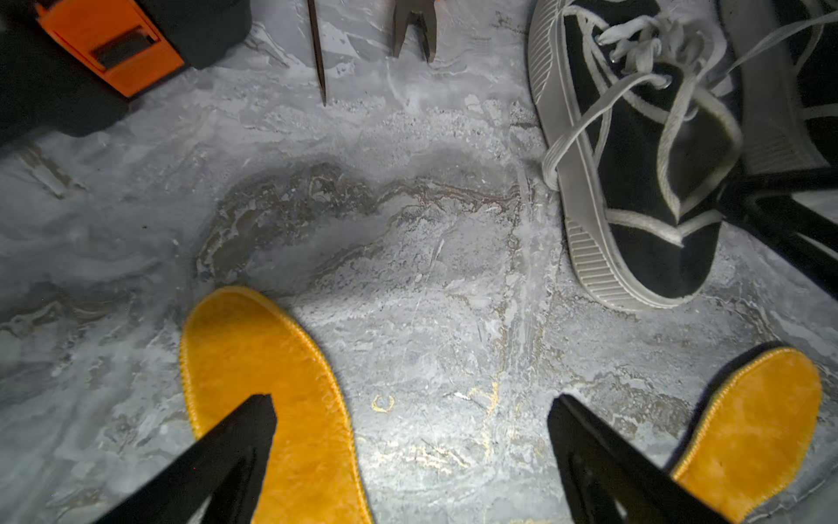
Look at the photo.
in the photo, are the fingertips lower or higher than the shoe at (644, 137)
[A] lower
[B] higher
A
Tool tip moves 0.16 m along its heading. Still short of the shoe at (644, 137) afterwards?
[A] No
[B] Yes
A
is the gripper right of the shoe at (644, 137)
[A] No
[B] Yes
A
